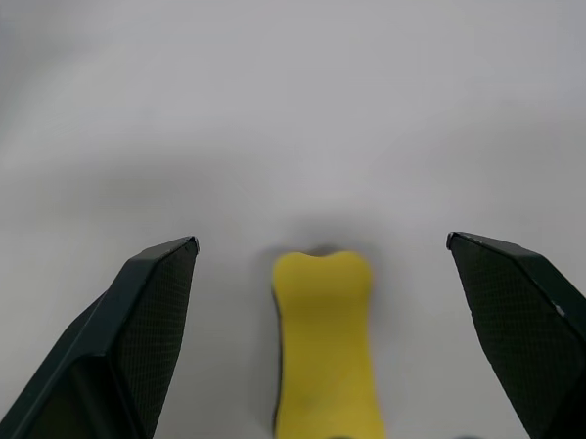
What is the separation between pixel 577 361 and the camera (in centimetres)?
6.2

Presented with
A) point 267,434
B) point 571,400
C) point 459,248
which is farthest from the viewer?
point 267,434

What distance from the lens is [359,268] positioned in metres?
0.15

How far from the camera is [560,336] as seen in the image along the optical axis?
6.4 centimetres

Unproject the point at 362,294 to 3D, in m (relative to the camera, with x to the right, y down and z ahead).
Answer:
(0.026, 0.029, 0.148)

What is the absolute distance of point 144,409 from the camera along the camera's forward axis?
2.64 inches

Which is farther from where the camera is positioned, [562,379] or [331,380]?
[331,380]

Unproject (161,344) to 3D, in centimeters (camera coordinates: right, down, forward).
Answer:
(-2.6, 2.5, 7.6)

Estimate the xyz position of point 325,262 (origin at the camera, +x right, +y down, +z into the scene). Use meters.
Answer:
(0.012, 0.017, 0.150)

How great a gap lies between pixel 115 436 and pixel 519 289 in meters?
0.08

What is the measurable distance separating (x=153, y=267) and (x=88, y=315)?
0.01m

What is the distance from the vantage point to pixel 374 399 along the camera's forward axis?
0.14m

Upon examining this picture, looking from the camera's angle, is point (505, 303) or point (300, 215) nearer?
point (505, 303)

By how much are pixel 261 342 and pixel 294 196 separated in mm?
69

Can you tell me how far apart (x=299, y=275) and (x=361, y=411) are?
0.05 meters

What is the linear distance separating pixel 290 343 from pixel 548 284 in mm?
90

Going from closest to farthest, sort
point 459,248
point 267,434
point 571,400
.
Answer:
1. point 571,400
2. point 459,248
3. point 267,434

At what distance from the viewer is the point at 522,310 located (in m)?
0.07

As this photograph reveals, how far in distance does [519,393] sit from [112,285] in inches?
3.12

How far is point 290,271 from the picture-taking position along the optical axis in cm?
14.9

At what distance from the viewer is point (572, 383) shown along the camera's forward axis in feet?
0.21

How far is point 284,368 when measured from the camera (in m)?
0.14

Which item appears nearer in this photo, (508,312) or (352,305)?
(508,312)
